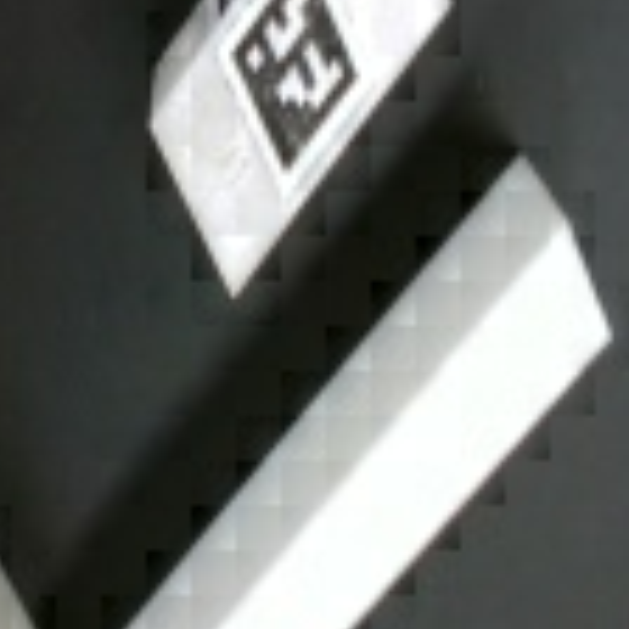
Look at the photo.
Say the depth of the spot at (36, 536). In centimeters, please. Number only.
24.0
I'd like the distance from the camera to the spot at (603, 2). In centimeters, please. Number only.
22.9
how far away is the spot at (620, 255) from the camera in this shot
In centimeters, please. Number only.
24.5
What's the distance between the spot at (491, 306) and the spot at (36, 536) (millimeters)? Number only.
126
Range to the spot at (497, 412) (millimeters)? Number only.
217
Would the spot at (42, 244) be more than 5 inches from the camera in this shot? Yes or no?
yes
